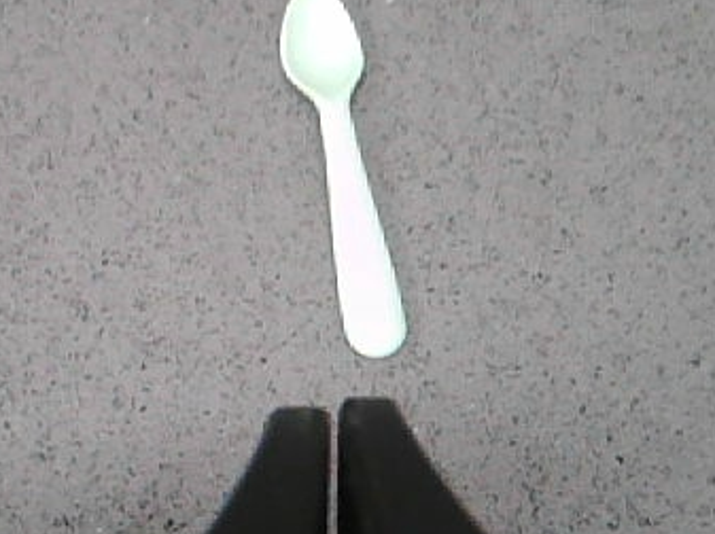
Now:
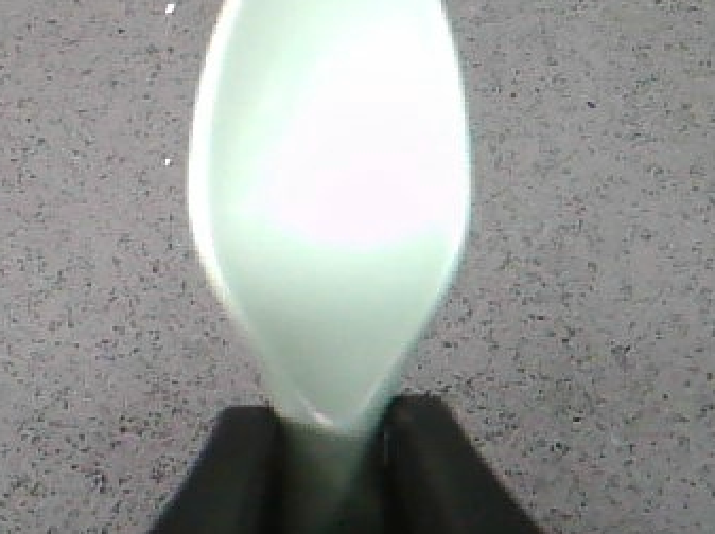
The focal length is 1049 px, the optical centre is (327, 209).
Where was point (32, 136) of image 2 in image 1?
out of view
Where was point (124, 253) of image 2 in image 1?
[104, 103]
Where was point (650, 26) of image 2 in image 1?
out of view
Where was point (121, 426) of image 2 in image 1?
[104, 261]
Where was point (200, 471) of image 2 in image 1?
on the gripper
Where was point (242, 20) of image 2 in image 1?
moved
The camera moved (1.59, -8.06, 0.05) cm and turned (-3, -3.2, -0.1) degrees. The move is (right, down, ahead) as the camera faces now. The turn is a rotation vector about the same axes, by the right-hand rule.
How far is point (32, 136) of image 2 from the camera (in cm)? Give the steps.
Same point in image 1: out of view, so can't triangulate
Depth by eye ≈ 43.6 cm
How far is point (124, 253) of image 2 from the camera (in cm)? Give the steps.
Same point in image 1: (104, 103)
Lens distortion: small
Without the rotation = (104, 103) rotated by (3, 3.2, 0.1) degrees = (164, 48)
Shift in y = 48 - 253 = -205 px
Pixels from centre = 48 - 209 = -161 px
Depth = (focal length · move down - pixels from centre · move ahead) / shift = (1049 · (-8.06) - (-161) · 0.05) / (-205) = (-8454.94 - (-8.05)) / (-205) = -8446.89 / (-205) = 41.2 cm
